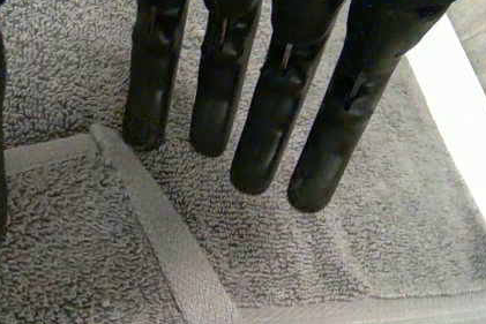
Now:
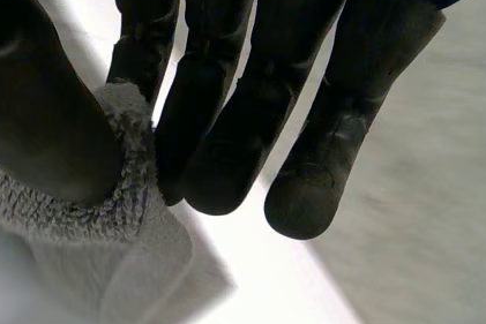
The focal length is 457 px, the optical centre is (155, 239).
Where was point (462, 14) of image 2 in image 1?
out of view
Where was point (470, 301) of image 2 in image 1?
out of view
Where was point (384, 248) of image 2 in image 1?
out of view
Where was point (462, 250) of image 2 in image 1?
out of view
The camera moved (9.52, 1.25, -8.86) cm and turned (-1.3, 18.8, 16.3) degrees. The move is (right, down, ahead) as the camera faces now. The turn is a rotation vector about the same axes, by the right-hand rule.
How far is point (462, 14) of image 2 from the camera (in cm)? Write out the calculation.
Same point in image 1: out of view, so can't triangulate
Estimated depth ~ 50.2 cm
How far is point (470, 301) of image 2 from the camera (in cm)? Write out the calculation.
Same point in image 1: out of view, so can't triangulate
Estimated depth ~ 55.5 cm
